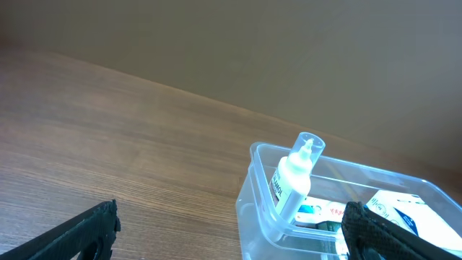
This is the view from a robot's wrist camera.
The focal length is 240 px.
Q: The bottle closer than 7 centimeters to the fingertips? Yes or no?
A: No.
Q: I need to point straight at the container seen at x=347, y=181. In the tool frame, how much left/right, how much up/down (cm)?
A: 17.7 centimeters right, 15.4 centimeters down.
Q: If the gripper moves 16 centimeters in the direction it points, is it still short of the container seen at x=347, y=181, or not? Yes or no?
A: Yes.
